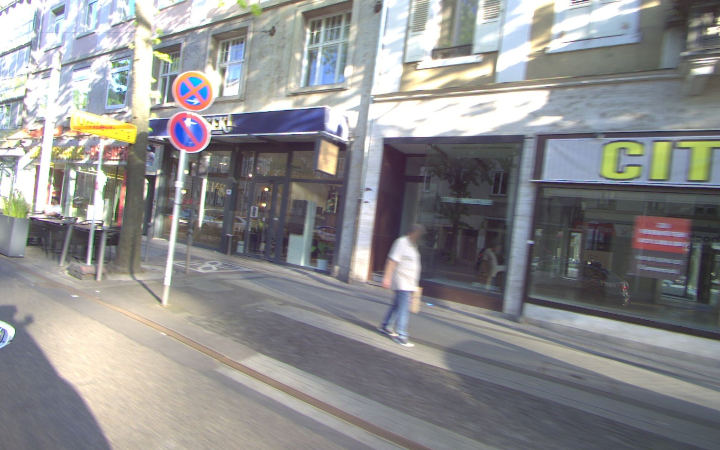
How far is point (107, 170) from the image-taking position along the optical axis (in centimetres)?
1738

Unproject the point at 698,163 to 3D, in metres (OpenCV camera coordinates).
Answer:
(5.29, -1.08, 5.81)

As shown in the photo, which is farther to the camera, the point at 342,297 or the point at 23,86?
the point at 23,86

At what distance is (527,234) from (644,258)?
6.06 ft

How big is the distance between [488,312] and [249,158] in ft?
29.5

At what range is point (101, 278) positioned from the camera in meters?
6.90

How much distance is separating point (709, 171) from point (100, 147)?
2023cm

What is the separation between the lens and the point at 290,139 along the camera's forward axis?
389 inches

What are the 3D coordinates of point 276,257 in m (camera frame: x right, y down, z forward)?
(-2.52, 0.62, 10.92)

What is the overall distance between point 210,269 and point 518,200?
727 centimetres

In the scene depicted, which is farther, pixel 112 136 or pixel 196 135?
pixel 112 136

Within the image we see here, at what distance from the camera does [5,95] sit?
23.3 metres

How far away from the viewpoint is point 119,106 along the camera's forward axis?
56.8ft

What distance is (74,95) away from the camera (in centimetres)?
1860

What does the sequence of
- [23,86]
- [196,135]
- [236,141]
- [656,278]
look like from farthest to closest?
[23,86]
[236,141]
[656,278]
[196,135]

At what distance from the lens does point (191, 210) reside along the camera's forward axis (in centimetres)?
1502

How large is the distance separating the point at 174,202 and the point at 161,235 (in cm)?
132

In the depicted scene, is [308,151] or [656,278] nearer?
[656,278]

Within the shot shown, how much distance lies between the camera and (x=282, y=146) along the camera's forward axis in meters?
10.9

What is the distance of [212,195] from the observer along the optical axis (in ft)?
52.3

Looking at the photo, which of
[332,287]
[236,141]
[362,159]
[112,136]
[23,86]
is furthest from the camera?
[23,86]

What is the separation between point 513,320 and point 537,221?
6.19 ft

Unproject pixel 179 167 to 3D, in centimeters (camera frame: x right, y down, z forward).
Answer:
(-711, -255, 1445)
